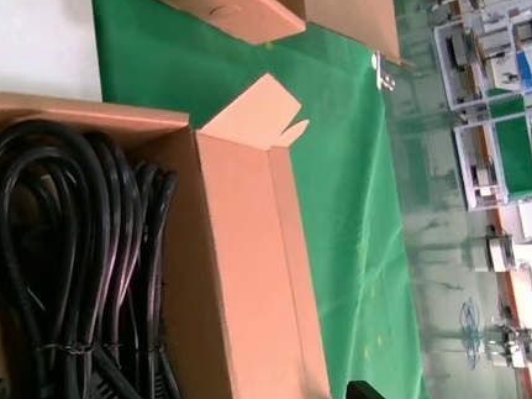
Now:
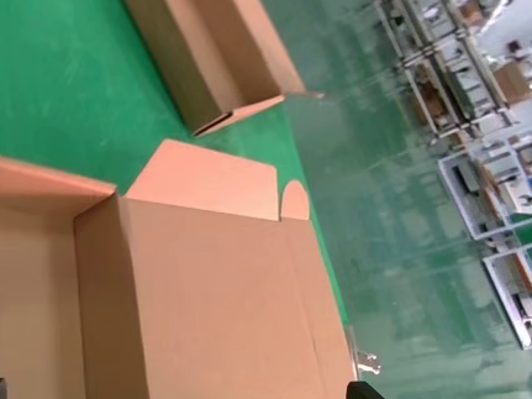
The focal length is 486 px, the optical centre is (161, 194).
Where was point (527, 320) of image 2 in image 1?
[478, 188]
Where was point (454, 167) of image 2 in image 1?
[448, 38]
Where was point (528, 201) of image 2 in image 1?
[509, 79]
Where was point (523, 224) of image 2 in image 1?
[499, 97]
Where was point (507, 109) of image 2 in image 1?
out of view
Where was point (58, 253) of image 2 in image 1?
out of view
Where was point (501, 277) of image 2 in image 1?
[465, 147]
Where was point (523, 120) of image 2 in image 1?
out of view
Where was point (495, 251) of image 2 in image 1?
[466, 123]
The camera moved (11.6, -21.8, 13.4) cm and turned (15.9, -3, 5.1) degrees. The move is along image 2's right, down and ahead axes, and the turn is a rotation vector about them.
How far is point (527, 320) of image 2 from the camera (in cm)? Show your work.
In image 1: (478, 188)
Lens distortion: too large to triangulate
Depth by eye ≈ 465.4 cm
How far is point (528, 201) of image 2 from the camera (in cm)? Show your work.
In image 1: (509, 79)
Lens distortion: too large to triangulate
Depth by eye ≈ 479.8 cm
